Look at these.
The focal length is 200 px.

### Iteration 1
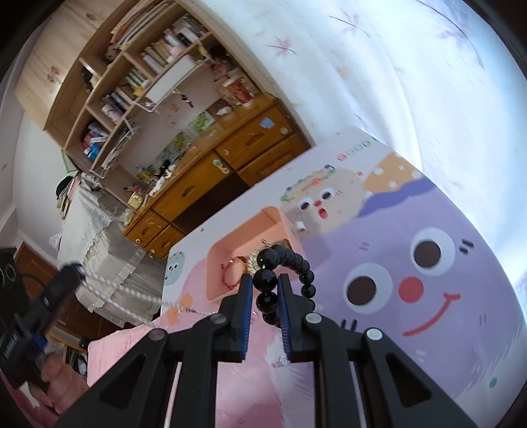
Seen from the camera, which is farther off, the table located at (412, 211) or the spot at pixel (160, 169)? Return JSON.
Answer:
{"result": "spot at pixel (160, 169)"}

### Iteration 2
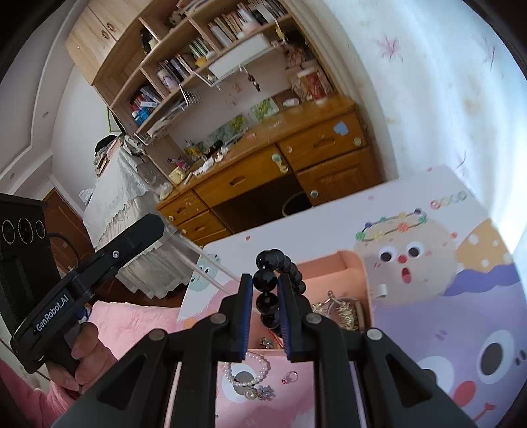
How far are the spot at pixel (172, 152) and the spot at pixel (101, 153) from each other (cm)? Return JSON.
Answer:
{"result_cm": 61.8}
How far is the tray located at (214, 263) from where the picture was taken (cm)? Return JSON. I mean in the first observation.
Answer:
{"result_cm": 38.9}
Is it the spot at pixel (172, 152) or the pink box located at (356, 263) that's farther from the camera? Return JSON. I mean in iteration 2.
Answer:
{"result": "spot at pixel (172, 152)"}
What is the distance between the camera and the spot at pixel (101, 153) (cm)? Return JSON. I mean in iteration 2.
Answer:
{"result_cm": 108.8}
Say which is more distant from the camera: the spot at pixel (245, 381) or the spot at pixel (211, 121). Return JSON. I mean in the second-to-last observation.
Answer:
{"result": "spot at pixel (211, 121)"}
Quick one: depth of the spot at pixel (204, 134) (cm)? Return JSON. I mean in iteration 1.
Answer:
{"result_cm": 108.7}
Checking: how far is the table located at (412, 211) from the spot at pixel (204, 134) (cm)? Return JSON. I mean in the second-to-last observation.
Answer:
{"result_cm": 116.1}
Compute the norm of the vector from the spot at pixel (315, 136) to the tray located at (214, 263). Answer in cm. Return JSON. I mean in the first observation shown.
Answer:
{"result_cm": 42.8}
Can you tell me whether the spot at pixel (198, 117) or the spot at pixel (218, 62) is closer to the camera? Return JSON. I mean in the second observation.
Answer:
{"result": "spot at pixel (218, 62)"}
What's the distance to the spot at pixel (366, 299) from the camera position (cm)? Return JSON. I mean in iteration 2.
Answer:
{"result_cm": 21.7}
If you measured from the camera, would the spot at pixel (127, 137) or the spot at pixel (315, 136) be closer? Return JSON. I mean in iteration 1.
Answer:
{"result": "spot at pixel (315, 136)"}
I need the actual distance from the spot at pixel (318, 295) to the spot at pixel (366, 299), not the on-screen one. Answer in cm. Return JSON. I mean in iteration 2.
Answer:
{"result_cm": 8.1}
